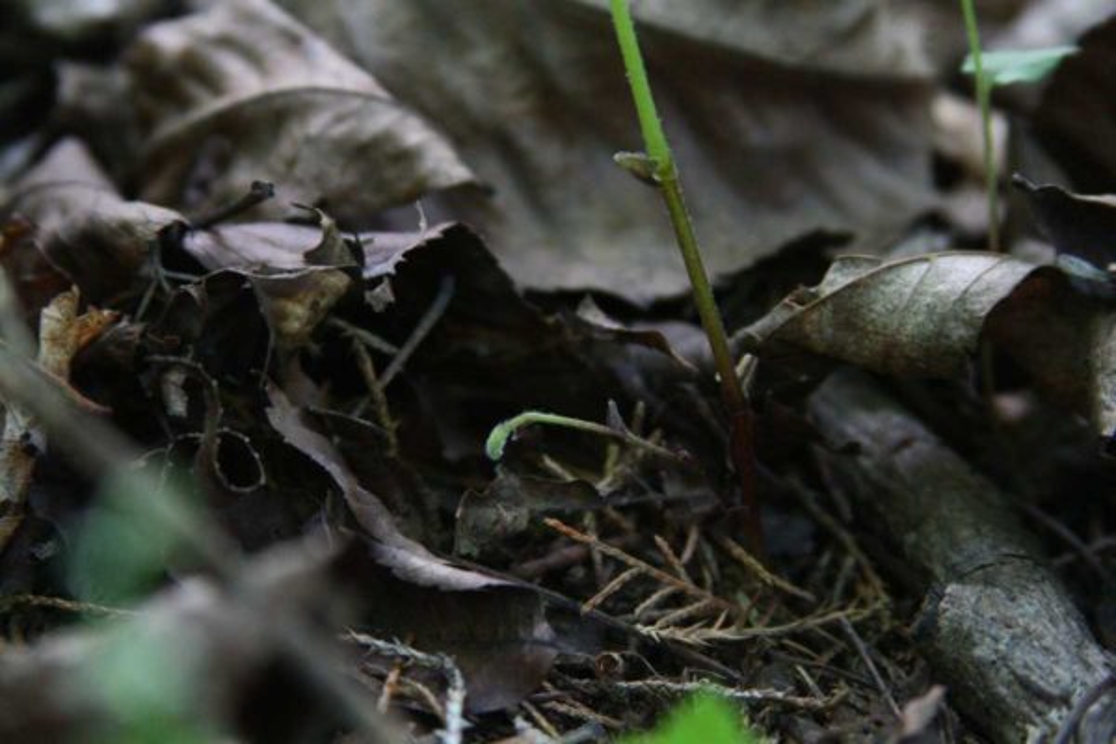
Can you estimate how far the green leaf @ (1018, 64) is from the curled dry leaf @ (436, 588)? 11.9 centimeters
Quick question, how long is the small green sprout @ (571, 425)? 2.6 centimeters
